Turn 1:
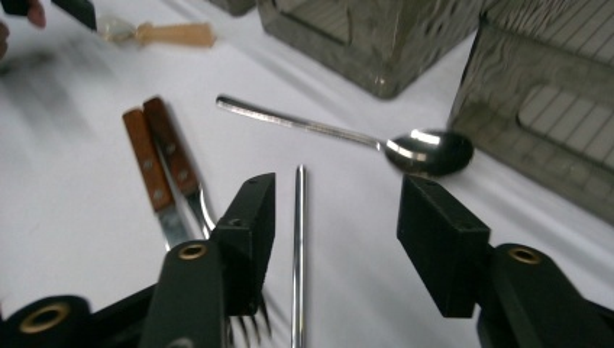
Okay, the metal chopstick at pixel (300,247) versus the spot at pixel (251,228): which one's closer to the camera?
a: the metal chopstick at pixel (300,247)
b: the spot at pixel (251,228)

b

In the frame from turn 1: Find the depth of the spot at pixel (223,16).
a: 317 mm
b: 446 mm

a

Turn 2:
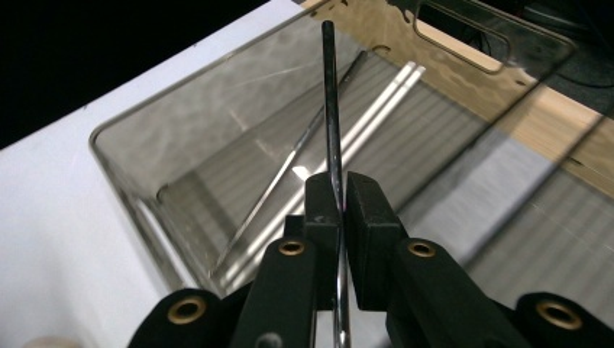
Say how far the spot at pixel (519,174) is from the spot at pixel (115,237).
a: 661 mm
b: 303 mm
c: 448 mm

b

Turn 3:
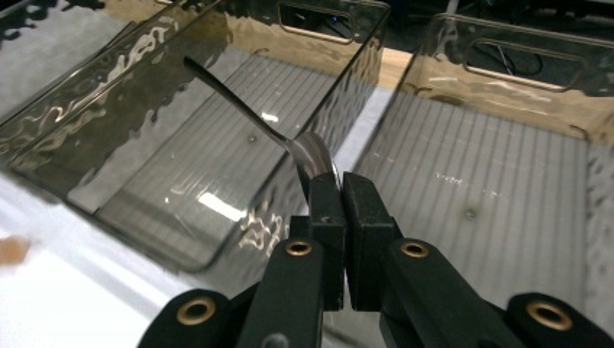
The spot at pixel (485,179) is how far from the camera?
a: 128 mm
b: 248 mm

b

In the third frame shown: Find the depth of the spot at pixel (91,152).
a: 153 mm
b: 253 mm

b

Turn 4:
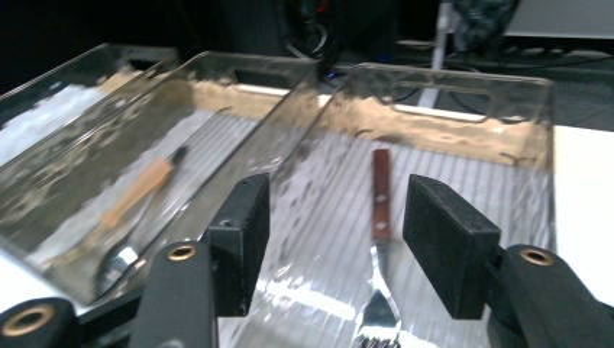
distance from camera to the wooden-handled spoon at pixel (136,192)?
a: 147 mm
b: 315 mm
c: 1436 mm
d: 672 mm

b

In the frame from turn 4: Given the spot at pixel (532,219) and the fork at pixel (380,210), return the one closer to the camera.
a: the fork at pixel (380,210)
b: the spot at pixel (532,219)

b

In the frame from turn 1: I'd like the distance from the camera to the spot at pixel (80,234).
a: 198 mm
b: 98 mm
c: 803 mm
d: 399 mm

a

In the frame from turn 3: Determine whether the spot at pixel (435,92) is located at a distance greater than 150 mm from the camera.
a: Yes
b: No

a

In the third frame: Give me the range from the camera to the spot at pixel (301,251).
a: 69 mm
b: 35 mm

a

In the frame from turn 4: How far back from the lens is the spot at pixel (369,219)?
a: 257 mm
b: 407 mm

a

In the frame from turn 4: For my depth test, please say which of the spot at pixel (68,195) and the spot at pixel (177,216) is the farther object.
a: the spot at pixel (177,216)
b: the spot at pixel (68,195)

b

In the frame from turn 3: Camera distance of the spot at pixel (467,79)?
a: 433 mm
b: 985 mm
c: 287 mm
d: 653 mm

c

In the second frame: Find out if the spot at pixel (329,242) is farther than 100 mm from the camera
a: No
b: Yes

a

